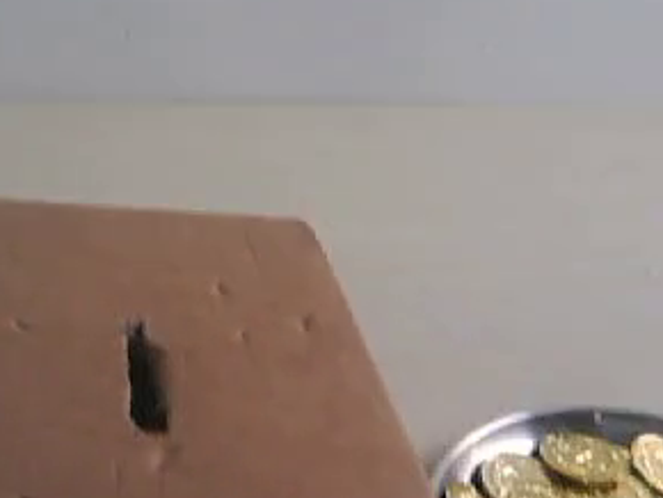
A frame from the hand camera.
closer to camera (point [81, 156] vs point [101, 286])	Point [101, 286].
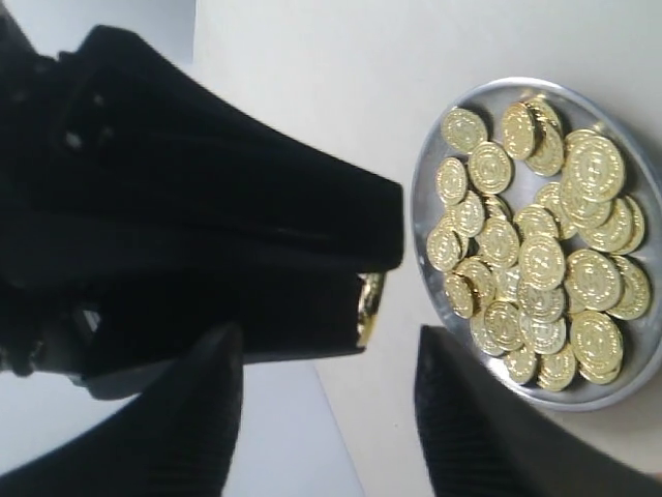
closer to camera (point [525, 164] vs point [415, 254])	Point [525, 164].
